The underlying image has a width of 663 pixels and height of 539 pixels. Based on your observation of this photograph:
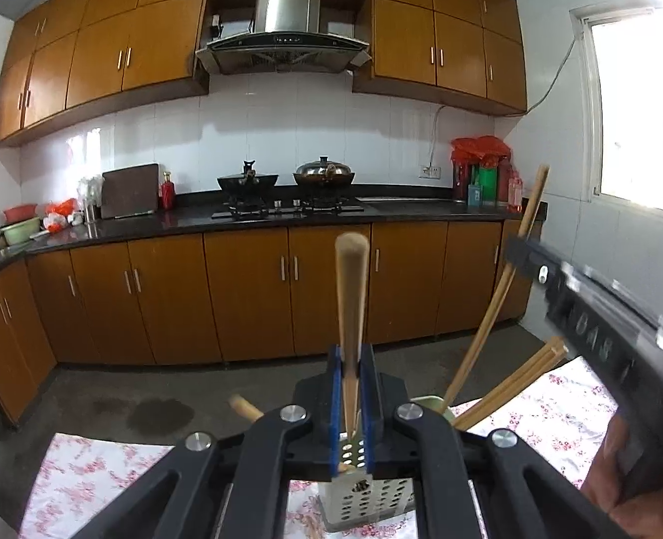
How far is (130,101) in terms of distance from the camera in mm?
1259

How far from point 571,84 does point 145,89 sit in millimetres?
2301

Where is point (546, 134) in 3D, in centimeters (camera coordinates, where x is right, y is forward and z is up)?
(130.2, 140.3, 84.9)

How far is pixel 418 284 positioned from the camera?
149.1cm

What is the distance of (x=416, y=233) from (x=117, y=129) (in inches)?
73.72

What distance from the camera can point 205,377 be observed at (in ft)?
4.49

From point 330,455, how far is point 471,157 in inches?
79.52

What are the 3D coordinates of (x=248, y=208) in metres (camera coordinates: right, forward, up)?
(-0.396, 1.412, 0.291)

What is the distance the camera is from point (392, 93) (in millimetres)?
1605

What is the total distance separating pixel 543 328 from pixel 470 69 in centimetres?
165.2

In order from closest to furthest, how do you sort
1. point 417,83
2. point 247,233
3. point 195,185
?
point 247,233 → point 417,83 → point 195,185

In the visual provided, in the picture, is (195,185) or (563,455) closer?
(563,455)

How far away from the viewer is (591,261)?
3.937ft

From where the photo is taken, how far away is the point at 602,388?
1.275 ft

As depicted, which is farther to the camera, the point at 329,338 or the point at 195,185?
the point at 195,185

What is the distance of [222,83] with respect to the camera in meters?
1.48

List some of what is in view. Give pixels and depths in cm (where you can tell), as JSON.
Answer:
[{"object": "perforated pale-green plastic utensil holder", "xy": [366, 497], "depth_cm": 21.9}, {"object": "round-ended pale wooden stick", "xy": [351, 302]}, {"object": "floral pink-and-white tablecloth", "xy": [102, 477]}]

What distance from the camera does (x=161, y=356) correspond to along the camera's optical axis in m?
1.33
